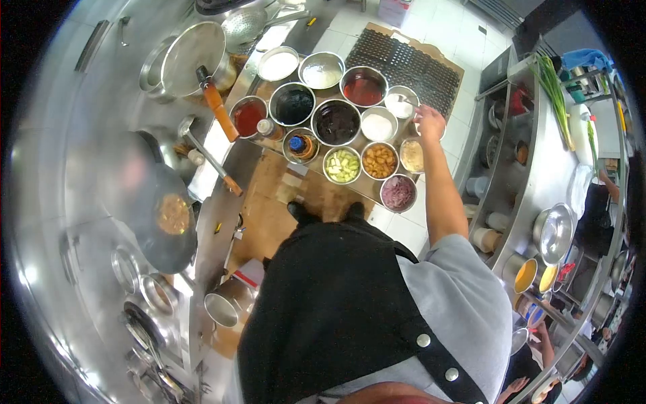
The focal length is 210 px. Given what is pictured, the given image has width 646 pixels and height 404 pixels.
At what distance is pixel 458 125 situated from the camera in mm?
1354

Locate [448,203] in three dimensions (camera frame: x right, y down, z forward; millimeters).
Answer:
(267, 0, 396)

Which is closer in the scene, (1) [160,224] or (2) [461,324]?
(2) [461,324]

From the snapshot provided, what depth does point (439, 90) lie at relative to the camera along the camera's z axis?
1.283 metres

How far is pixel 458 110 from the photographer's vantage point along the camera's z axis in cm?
132.2

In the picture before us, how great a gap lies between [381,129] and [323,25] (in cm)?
85.1

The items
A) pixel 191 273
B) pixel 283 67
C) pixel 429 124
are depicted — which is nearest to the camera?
pixel 429 124

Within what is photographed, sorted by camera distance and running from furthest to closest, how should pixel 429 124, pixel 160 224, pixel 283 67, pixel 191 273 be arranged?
1. pixel 191 273
2. pixel 160 224
3. pixel 283 67
4. pixel 429 124

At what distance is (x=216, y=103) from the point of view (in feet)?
1.560

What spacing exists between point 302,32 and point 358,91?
514 mm

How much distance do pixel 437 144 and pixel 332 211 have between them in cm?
105.4

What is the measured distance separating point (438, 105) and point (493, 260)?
47.71 inches

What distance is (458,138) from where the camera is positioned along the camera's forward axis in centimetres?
136.8

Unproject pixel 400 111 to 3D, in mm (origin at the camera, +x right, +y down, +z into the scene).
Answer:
(252, -312, 626)

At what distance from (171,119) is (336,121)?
2.623 ft

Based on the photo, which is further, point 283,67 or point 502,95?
point 502,95

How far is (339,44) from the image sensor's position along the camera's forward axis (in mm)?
1355

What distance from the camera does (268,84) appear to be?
71.5 cm

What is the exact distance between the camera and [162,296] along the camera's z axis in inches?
34.45

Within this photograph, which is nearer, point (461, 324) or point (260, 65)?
point (461, 324)

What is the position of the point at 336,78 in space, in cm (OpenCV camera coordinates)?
(3.7, -44.5, 64.0)

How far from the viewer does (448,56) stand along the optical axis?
4.191 feet

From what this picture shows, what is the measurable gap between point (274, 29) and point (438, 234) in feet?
3.000
